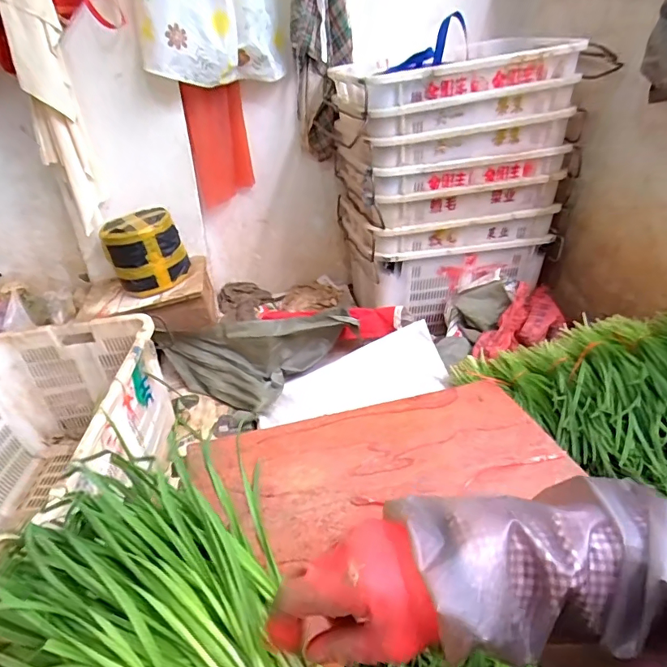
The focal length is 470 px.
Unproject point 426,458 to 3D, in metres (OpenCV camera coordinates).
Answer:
(0.151, 0.203, 0.773)

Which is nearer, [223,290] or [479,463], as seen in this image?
[479,463]

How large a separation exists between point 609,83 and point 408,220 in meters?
0.652

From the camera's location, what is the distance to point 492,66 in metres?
1.261

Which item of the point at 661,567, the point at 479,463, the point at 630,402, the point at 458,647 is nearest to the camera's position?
the point at 458,647

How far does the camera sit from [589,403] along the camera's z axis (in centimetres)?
105.3

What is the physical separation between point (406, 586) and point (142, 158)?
1.617 meters

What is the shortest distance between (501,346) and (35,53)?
1564 millimetres

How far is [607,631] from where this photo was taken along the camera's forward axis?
0.291 metres

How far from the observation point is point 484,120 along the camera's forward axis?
137.4 centimetres

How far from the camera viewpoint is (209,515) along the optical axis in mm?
431

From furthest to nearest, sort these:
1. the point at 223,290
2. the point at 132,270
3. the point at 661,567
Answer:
the point at 223,290 → the point at 132,270 → the point at 661,567

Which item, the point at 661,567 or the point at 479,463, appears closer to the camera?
the point at 661,567

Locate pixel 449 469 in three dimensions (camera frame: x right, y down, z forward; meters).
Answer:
(0.184, 0.216, 0.753)

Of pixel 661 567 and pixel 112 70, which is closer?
pixel 661 567

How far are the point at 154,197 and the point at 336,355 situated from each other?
0.829 meters

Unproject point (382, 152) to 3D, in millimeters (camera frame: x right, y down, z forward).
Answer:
(145, -535, 1400)

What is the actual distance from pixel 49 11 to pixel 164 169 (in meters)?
0.494

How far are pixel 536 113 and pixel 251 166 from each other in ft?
3.318

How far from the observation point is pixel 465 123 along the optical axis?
136.0 cm

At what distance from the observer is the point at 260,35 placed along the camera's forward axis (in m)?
1.581

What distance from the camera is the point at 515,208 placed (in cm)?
154.5

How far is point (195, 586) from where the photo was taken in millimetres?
369
